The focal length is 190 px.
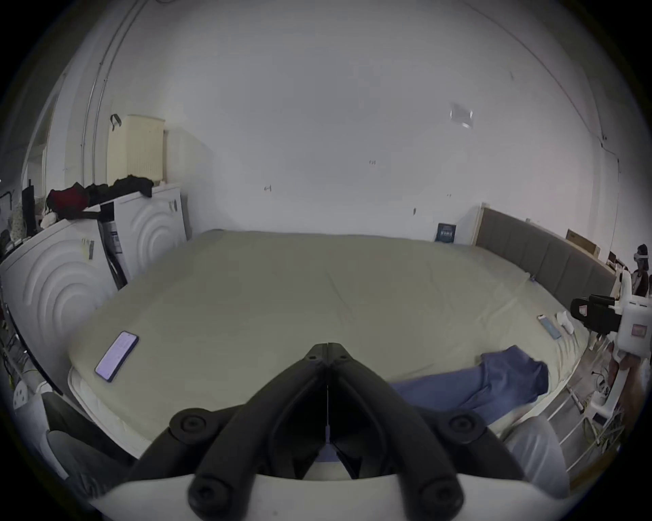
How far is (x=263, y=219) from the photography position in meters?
1.22

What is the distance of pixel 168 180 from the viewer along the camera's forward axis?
1060mm

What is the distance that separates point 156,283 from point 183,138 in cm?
109.9

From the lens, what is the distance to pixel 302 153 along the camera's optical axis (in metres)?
1.05

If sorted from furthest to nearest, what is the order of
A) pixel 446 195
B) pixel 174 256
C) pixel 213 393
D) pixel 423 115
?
1. pixel 446 195
2. pixel 423 115
3. pixel 174 256
4. pixel 213 393

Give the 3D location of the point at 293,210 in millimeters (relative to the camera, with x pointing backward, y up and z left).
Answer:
(-1197, 324, 207)

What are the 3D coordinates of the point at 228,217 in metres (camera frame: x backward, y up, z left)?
(-1.207, 0.301, 0.680)

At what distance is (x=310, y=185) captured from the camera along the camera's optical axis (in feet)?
3.71

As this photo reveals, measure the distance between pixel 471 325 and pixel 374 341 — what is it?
1.073 ft

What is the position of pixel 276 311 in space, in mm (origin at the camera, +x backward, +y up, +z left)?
(-500, -135, 133)

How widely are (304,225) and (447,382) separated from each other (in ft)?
3.71

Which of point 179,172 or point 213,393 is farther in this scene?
point 179,172

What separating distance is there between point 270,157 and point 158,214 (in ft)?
2.46

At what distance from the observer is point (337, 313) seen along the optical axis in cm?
50.7

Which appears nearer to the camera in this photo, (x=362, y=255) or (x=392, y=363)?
(x=392, y=363)

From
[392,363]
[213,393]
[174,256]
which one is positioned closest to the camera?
[213,393]

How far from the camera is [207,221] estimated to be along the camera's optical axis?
1211mm

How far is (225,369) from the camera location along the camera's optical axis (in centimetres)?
32.1

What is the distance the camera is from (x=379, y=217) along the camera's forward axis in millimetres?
1218

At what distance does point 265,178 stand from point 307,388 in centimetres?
124.2

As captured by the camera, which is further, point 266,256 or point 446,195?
point 446,195

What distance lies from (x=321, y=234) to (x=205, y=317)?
825 millimetres

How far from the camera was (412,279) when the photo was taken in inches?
27.30
